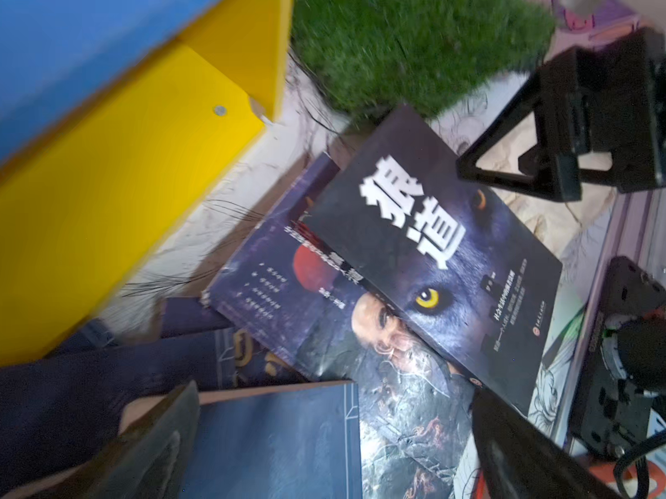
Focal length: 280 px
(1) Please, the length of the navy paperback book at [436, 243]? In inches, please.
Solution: ~8.4 in.
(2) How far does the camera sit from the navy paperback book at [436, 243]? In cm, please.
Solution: ~23.1 cm.
